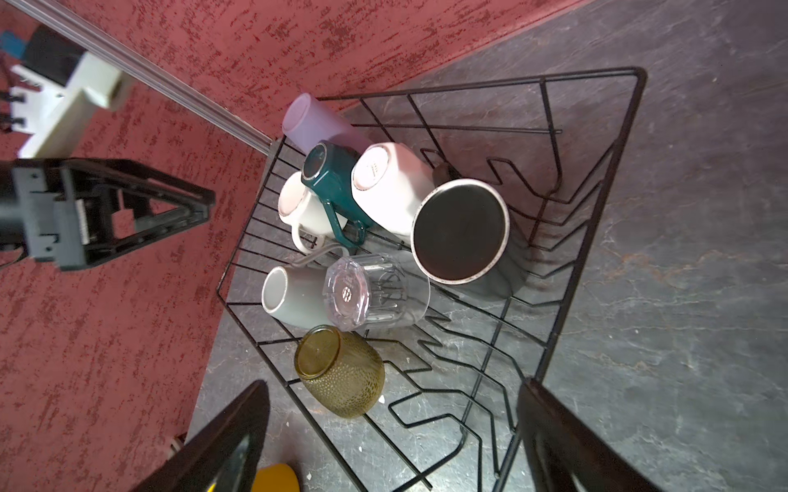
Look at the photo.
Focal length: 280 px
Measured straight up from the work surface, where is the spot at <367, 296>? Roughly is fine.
approximately 12 cm
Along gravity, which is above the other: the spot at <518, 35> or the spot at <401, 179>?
the spot at <401, 179>
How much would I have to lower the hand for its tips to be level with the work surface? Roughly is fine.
approximately 23 cm
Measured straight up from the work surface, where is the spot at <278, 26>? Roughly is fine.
approximately 17 cm
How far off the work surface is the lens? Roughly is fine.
approximately 31 cm
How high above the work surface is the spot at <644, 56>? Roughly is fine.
approximately 0 cm
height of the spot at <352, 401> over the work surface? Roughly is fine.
approximately 9 cm
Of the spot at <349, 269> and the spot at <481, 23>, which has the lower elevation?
the spot at <481, 23>
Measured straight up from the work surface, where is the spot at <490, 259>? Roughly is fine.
approximately 12 cm
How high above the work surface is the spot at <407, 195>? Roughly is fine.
approximately 12 cm
